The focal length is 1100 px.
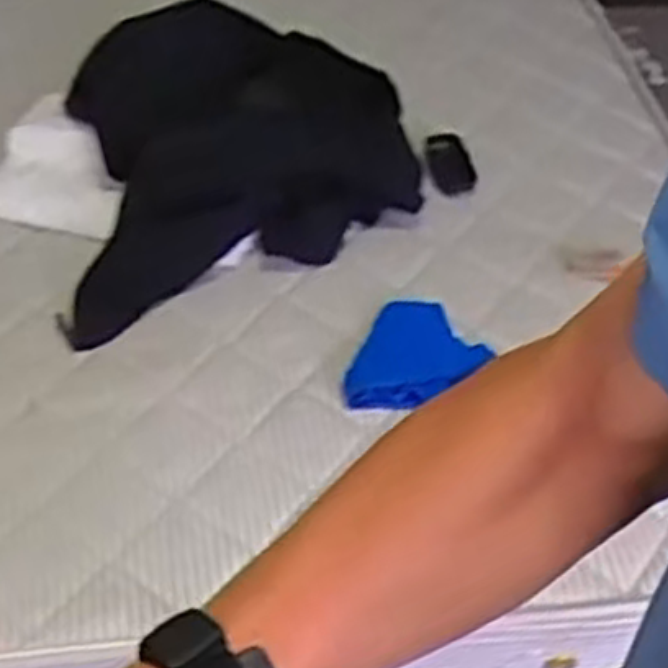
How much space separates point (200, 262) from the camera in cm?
134.2

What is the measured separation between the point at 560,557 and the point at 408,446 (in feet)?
0.238

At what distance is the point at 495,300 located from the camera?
53.88 inches

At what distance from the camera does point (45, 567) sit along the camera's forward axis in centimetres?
105.0

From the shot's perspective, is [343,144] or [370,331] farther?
[343,144]

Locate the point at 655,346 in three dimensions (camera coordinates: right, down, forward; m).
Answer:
(0.096, 0.005, 0.340)

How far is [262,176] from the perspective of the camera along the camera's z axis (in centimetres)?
135.1

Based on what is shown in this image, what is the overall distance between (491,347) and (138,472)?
0.440 metres

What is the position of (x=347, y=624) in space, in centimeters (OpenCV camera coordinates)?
(0.5, 10.2, 37.6)

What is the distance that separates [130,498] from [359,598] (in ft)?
2.561

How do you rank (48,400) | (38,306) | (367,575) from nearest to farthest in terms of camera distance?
1. (367,575)
2. (48,400)
3. (38,306)

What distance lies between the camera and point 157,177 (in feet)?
4.069

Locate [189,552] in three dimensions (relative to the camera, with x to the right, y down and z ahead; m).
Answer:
(-0.146, 0.220, 1.084)

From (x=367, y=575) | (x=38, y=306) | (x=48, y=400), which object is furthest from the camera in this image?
(x=38, y=306)

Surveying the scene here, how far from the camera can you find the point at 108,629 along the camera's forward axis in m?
1.040

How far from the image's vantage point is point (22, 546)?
107.3 centimetres

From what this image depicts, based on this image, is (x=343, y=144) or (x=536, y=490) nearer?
(x=536, y=490)

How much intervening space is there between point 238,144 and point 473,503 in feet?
3.246

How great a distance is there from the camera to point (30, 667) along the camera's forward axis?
990mm

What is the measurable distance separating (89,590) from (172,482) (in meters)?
0.154

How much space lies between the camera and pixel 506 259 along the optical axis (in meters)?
1.419

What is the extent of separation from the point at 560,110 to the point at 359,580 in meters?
1.410
